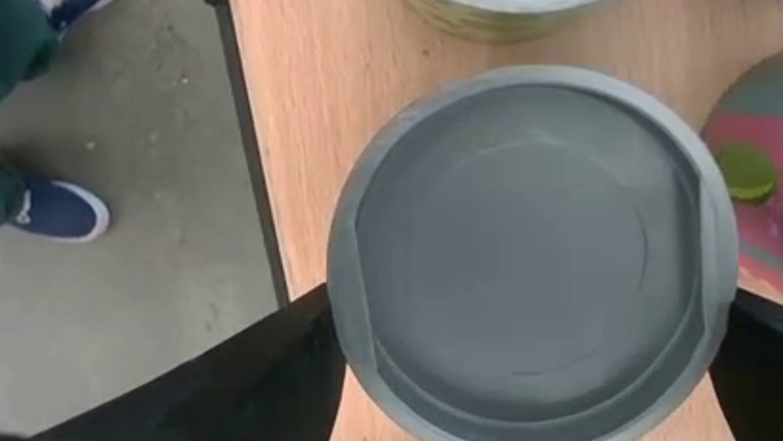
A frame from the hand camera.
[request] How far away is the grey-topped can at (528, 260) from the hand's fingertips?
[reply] Roughly 1.2 centimetres.
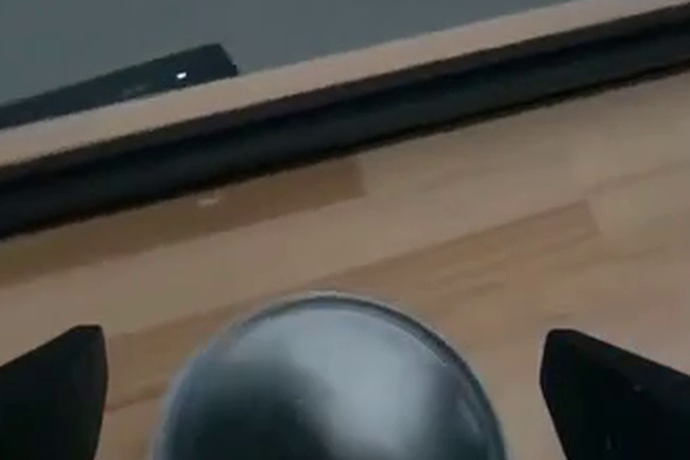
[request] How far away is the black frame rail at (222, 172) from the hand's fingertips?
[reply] Roughly 14.0 centimetres.
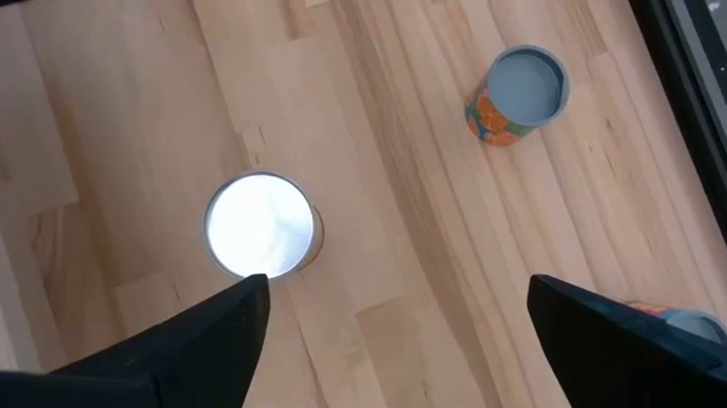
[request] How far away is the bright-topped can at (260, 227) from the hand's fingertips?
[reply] Roughly 15.1 centimetres.
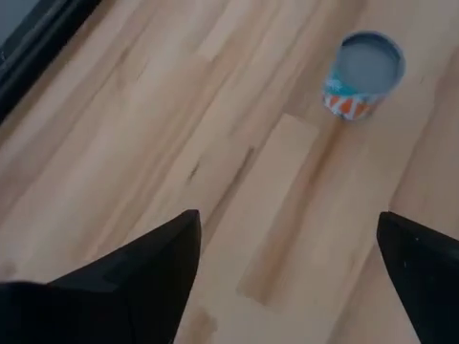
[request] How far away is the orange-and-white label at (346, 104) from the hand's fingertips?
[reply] Roughly 21.6 centimetres.
